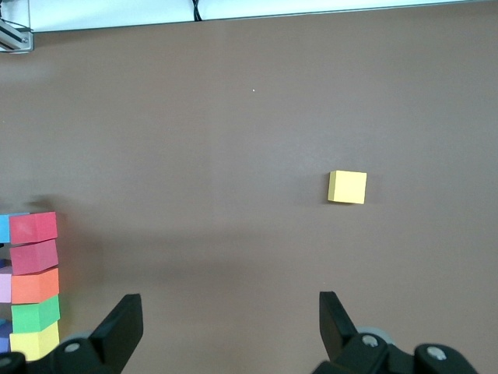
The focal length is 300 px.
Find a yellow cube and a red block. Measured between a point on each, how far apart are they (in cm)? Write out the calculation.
Yellow cube: pixel (346, 187), depth ≈ 60.1 cm
Red block: pixel (35, 227), depth ≈ 63.3 cm
Difference in the image plane ≈ 65.5 cm
Depth difference = 63.3 − 60.1 = 3.2 cm
Distance = √(difference in the image plane² + depth difference²) = √(65.5² + 3.2²) = 65.6 cm
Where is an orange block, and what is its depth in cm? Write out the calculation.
Position in the image: (32, 288)
Edges: (33, 272), (36, 303)
Span in pixels = √((36 − 33)² + (303 − 272)²) = 31 px
Real span ≈ 6.6 cm
Depth = focal length × real span / span in pixels = 300 × 6.6 / 31 = 63.9 cm
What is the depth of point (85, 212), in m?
0.691
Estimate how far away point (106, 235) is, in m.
0.689
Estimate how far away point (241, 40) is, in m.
0.667
